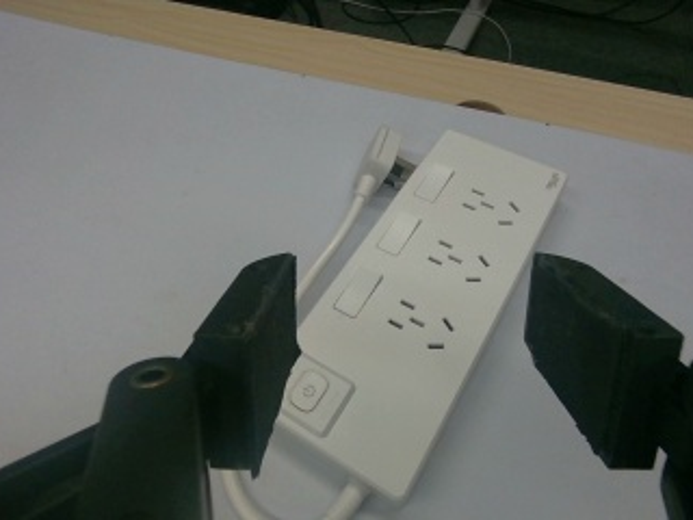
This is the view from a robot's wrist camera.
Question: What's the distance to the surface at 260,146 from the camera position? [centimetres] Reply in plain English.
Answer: Around 35 cm.

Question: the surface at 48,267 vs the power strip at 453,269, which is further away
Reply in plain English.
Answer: My answer is the surface at 48,267.

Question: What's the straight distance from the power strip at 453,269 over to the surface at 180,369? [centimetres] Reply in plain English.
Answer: About 20 cm, straight-line.

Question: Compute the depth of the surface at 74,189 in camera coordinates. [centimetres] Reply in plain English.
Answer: I'd estimate 34 cm.

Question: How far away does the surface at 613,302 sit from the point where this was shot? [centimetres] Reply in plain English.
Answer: The surface at 613,302 sits about 8 cm away.

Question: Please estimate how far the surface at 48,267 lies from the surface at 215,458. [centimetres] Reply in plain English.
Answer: Straight line: 29 cm.

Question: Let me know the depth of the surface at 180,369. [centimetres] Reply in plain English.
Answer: The camera is 7 cm from the surface at 180,369.

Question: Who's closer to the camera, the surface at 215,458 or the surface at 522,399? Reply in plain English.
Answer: The surface at 215,458.

